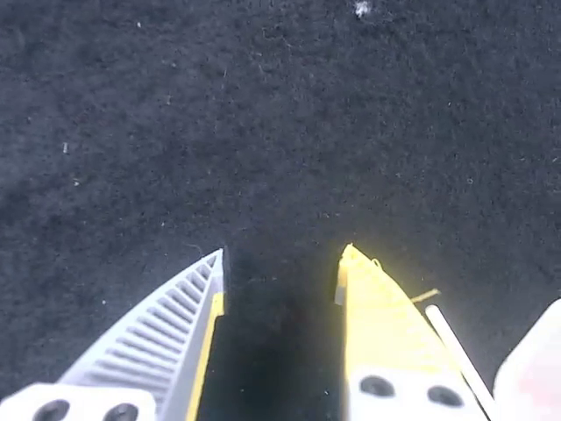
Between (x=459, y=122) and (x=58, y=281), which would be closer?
(x=58, y=281)

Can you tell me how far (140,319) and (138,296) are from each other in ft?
0.13

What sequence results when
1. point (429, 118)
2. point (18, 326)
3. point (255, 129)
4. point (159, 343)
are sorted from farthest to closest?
point (429, 118) > point (255, 129) > point (18, 326) > point (159, 343)

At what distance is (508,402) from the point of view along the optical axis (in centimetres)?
17.6

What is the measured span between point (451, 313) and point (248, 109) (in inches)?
4.72

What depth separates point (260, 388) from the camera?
14.4cm

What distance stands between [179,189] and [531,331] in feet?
0.56

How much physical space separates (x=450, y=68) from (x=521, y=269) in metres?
0.10

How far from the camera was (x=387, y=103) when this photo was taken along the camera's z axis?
166 mm

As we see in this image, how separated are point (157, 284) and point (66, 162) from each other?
4.9 cm

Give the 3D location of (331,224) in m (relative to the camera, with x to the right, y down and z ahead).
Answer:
(0.024, 0.008, 0.156)

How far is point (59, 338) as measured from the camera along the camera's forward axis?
0.12 metres

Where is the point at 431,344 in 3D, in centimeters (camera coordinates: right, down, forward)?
(3.5, 3.1, 8.8)

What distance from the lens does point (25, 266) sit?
4.83 inches

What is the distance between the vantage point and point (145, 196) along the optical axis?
134 millimetres

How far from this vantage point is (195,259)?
0.14 meters

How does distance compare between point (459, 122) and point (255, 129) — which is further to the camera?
point (459, 122)

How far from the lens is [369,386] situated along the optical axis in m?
0.08

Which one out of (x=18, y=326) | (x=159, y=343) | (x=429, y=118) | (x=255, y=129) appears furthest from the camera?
(x=429, y=118)

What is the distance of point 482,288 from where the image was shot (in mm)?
175

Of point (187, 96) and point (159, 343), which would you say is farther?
point (187, 96)

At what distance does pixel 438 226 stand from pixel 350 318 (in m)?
0.09

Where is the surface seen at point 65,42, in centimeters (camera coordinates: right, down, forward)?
(-6.6, -5.2, 12.8)
